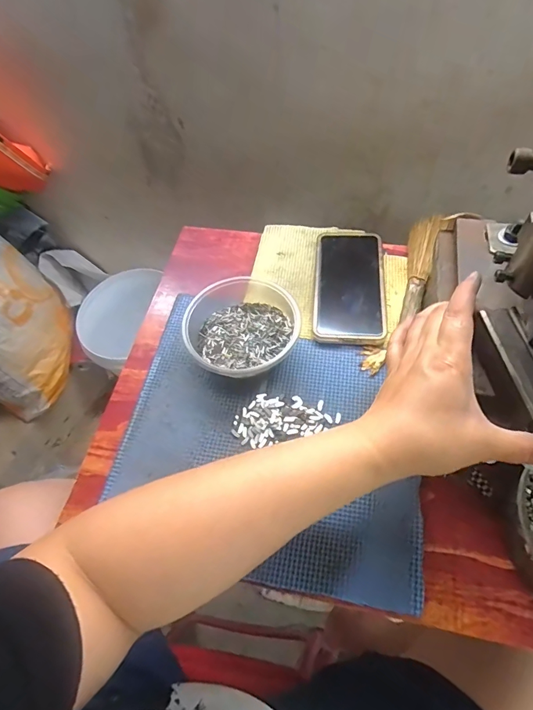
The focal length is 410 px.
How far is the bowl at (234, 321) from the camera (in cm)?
41.4
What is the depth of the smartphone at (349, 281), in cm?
45.9
